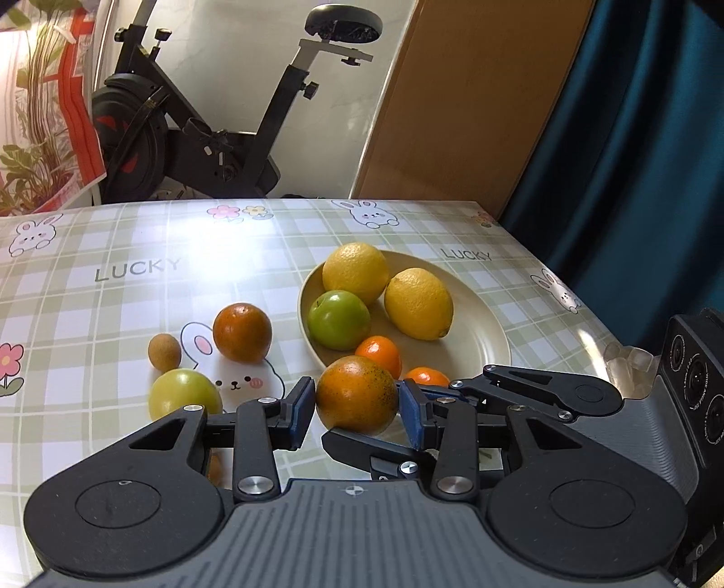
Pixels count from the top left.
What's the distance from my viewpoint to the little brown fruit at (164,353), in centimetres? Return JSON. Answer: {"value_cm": 20.3}
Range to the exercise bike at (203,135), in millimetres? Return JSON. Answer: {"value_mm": 691}
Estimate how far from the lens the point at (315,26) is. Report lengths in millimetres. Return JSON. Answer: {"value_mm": 593}
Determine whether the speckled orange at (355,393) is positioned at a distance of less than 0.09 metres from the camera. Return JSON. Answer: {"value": false}
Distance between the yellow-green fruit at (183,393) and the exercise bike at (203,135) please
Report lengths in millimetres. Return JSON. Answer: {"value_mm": 754}
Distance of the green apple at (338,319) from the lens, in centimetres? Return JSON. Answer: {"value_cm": 24.4}
